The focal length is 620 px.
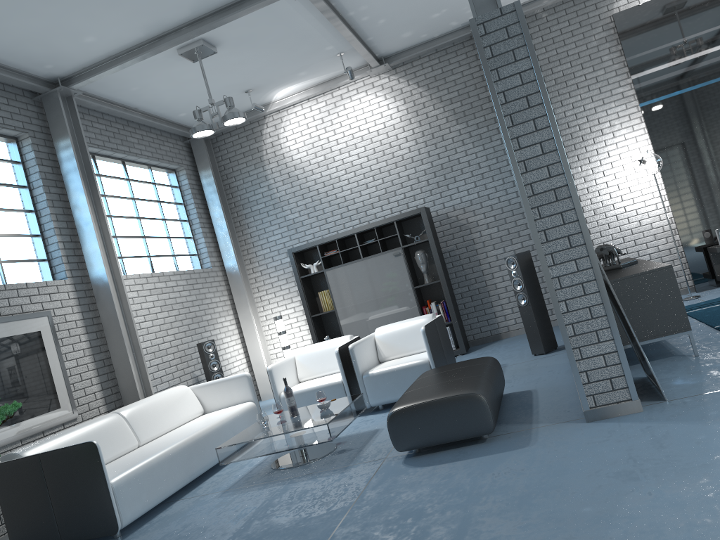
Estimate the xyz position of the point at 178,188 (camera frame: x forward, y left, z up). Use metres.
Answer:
(8.81, 2.56, 1.15)

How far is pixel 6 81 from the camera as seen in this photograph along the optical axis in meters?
5.80

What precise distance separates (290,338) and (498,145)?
3.94 metres

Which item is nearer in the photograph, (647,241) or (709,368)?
(709,368)

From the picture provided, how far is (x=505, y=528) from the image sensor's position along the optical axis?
2.57 m

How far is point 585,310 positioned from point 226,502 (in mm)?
2613

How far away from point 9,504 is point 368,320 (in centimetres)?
471

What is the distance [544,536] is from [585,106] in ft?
21.5

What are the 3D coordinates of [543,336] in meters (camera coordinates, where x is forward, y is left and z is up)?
(6.25, -1.84, -0.67)

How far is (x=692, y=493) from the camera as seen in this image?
2416 millimetres

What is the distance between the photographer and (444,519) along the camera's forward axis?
2835 mm

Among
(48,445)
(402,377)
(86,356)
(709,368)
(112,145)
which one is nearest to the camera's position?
(709,368)

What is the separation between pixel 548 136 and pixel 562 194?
0.35 meters

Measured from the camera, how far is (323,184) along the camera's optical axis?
879cm

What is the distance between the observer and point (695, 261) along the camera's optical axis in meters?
7.40

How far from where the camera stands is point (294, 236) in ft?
29.3

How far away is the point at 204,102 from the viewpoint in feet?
26.3

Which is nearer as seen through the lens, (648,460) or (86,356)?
(648,460)

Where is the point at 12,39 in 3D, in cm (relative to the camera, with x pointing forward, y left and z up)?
(534, 298, 198)

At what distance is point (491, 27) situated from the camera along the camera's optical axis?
372cm

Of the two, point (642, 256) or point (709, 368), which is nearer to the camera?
point (709, 368)

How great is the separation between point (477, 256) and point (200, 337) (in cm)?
375

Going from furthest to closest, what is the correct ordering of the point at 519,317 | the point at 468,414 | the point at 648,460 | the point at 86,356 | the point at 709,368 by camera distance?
the point at 519,317 → the point at 86,356 → the point at 709,368 → the point at 468,414 → the point at 648,460
